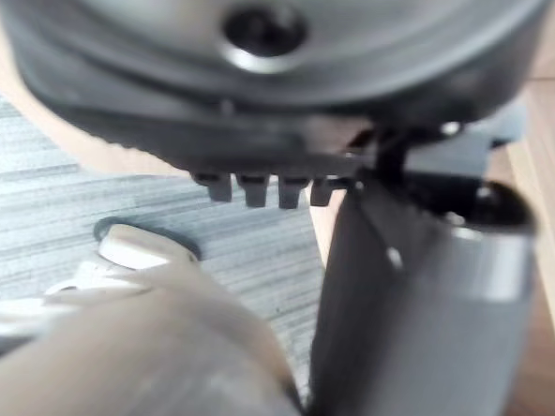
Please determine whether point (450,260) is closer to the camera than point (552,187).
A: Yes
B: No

A

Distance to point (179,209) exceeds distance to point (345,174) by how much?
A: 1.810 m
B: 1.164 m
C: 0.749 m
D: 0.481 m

D

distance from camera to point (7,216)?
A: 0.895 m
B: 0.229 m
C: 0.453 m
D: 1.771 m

C

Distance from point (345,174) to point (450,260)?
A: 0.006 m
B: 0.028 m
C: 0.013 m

B

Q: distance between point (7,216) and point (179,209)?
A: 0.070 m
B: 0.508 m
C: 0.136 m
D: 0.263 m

D

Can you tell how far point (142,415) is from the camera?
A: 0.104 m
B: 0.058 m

B

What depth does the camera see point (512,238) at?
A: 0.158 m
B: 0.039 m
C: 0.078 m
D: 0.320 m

B

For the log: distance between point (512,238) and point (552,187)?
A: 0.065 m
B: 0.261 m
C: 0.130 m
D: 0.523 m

B

